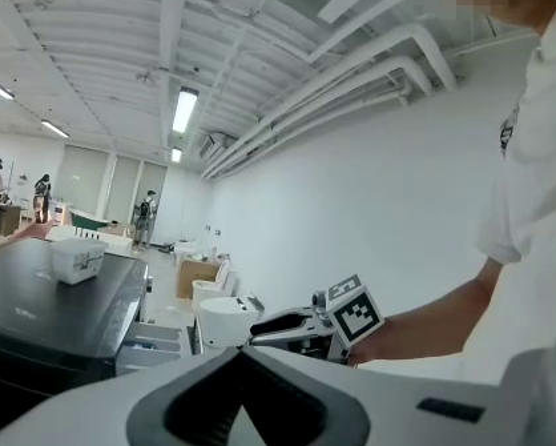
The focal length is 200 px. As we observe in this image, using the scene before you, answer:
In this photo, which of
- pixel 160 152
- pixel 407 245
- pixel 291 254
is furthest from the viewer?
pixel 160 152

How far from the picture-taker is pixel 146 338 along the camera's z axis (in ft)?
1.080

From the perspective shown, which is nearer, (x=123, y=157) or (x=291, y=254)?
(x=291, y=254)

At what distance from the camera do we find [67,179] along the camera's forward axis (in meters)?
2.997

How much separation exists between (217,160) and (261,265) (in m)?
2.357

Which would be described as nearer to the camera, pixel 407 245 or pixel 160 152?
pixel 407 245

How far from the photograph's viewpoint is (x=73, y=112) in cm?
248.9

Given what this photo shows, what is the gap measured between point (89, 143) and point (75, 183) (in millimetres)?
987

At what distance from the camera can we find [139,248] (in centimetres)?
366.6

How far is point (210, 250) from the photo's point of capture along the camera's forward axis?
3243 millimetres

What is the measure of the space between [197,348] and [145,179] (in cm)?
445.4

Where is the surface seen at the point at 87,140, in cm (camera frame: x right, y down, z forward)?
(-415.0, -203.4, 312.6)

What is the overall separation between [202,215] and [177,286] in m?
1.901

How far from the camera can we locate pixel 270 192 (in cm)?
270.8

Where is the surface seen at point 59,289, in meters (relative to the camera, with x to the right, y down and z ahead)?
(-0.471, 0.138, 0.261)

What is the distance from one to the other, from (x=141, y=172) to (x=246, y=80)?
123.81 inches

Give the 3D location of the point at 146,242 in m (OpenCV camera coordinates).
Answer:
(-2.836, 0.401, 3.747)

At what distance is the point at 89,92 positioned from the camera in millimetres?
2035

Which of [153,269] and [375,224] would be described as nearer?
[375,224]

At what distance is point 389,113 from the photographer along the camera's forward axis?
1392 millimetres

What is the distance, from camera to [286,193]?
7.833 ft

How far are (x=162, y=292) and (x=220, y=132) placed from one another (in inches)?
113.82

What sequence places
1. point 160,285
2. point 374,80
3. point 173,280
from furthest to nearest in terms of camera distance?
1. point 173,280
2. point 160,285
3. point 374,80
